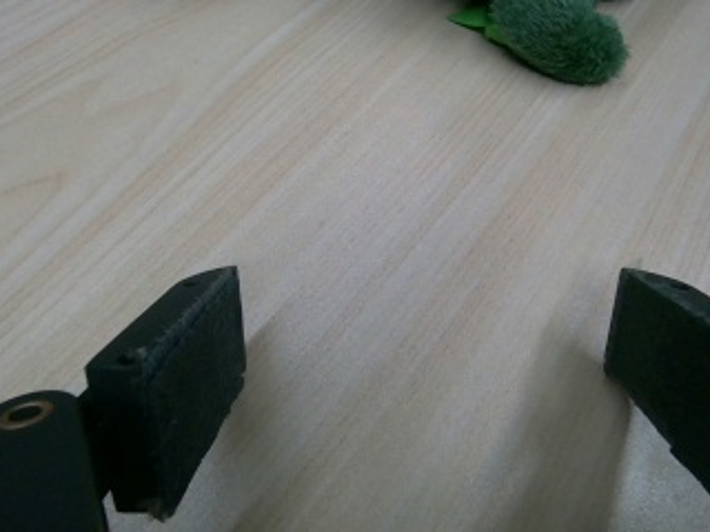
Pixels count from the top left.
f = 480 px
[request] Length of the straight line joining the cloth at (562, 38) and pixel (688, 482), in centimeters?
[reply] approx. 11.5 centimeters
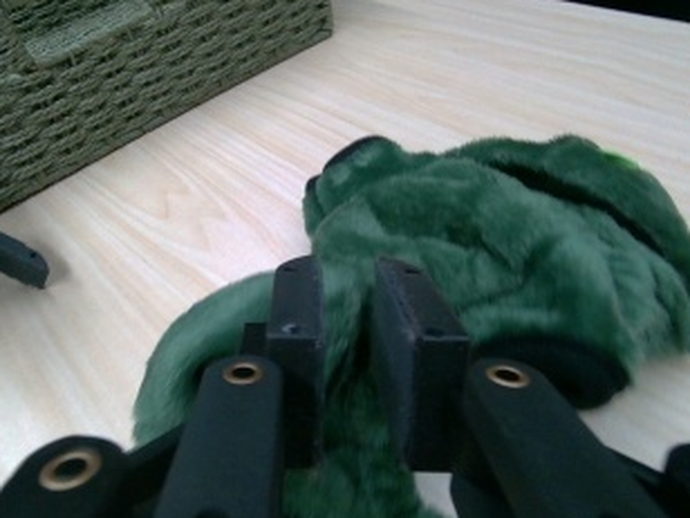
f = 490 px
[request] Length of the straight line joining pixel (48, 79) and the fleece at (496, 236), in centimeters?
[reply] approx. 27.3 centimeters
